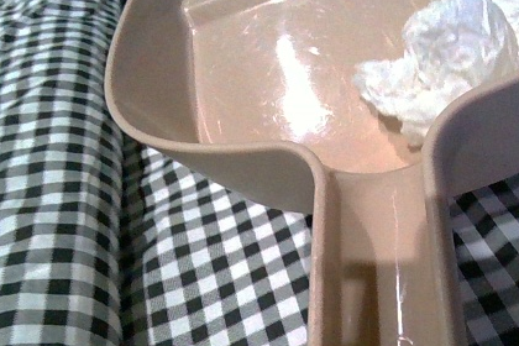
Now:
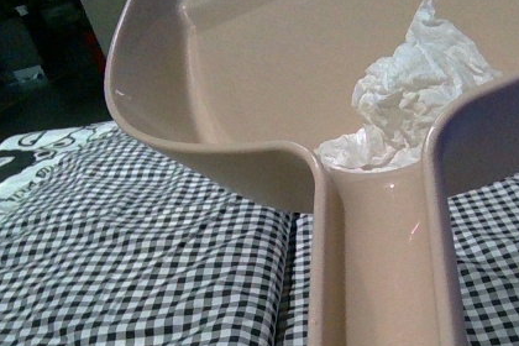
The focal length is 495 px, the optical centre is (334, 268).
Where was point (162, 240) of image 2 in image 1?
out of view
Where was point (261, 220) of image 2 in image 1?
[54, 67]
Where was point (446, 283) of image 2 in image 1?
moved
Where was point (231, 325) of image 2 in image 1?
[1, 287]
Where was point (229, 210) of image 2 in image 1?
out of view
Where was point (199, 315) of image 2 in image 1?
out of view
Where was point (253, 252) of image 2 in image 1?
[43, 126]
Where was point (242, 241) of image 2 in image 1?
[21, 111]
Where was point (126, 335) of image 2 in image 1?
out of view
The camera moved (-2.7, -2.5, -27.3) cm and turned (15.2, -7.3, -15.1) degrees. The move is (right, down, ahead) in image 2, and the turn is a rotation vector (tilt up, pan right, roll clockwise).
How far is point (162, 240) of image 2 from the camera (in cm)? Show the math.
In image 1: out of view, so can't triangulate
Depth by eye: about 68.7 cm
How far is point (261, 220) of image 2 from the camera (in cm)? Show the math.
In image 1: (54, 67)
Lens distortion: small
Corrected for the turn = (54, 67) rotated by (-15.2, 7.3, 15.1) degrees = (187, 165)
Parallax in x = 187 - 261 = -74 px
Pixels from centre = 187 - 334 = -147 px
Depth = (focal length * move right - pixels from centre * move ahead) / parallax = (495 * (-2.7) - (-147) * (-27.3)) / (-74) = (-1336.5 - 4013.1) / (-74) = -5349.6 / (-74) = 72.3 cm
